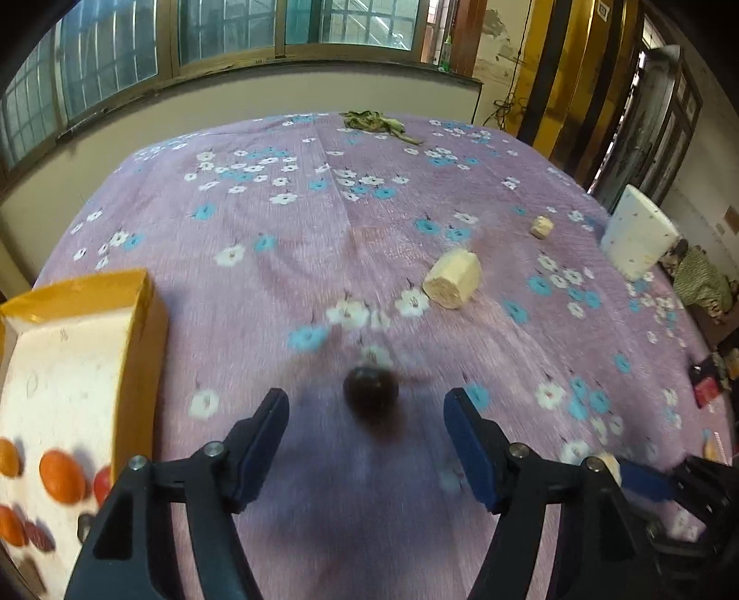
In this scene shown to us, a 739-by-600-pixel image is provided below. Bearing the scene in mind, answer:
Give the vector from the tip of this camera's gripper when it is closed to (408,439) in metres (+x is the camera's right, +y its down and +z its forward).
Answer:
(0.023, 0.028, 0.006)

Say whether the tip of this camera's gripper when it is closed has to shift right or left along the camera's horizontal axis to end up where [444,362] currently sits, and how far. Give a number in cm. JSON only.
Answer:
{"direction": "right", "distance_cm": 4.8}

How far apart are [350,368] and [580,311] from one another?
0.21m

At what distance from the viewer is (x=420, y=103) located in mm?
983

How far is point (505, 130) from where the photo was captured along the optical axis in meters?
1.12

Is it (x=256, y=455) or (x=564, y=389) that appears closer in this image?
(x=256, y=455)

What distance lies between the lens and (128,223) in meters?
0.22

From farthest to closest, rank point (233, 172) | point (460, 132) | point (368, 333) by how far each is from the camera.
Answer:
point (460, 132) > point (233, 172) > point (368, 333)

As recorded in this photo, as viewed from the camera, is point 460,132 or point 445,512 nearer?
point 445,512

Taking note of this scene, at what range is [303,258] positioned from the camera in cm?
20.3

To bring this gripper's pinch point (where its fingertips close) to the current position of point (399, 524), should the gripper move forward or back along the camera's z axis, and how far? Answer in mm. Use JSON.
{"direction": "back", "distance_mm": 21}

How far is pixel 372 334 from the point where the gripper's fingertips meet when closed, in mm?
47

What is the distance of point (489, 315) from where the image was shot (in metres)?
0.19

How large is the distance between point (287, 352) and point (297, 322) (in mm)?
21

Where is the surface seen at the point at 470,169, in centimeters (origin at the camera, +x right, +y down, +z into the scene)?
(15.4, -21.6, 35.1)

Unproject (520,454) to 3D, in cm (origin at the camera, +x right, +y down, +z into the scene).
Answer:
(4.7, 4.1, 7.0)

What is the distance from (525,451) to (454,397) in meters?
0.04

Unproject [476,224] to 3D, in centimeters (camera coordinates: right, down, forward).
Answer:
(11.1, -9.3, 25.6)

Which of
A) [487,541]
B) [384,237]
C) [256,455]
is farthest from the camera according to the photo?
[384,237]

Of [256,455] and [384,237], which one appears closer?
[256,455]

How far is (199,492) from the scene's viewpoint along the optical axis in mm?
52

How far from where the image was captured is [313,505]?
0.11 meters

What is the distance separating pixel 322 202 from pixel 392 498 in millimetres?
246

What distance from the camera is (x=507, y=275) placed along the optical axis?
21.7 centimetres

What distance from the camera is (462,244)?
23.2 cm

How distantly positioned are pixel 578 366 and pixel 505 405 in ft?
0.27

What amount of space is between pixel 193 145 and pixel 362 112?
304 millimetres
